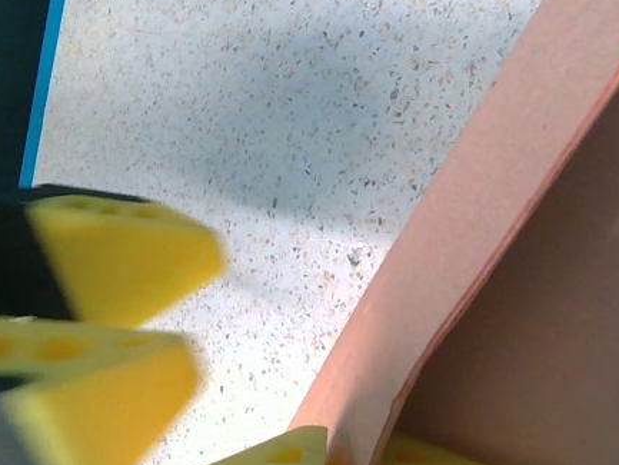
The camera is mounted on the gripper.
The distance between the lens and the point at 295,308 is 268 mm.
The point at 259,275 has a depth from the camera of 291 mm.
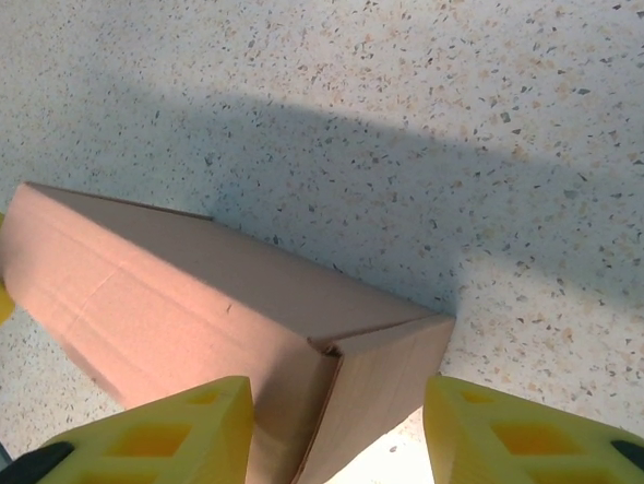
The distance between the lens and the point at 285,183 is 227 mm.
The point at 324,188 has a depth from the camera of 214 mm.
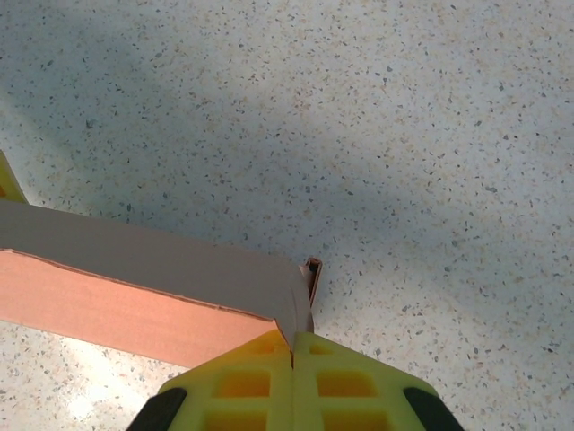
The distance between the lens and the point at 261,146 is 245 mm.
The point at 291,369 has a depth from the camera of 71 mm.
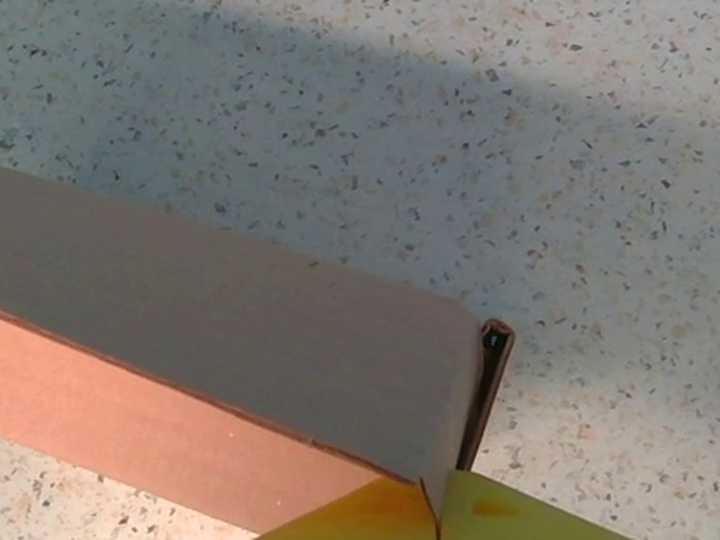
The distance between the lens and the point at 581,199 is 203 mm.
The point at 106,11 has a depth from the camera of 245 mm.
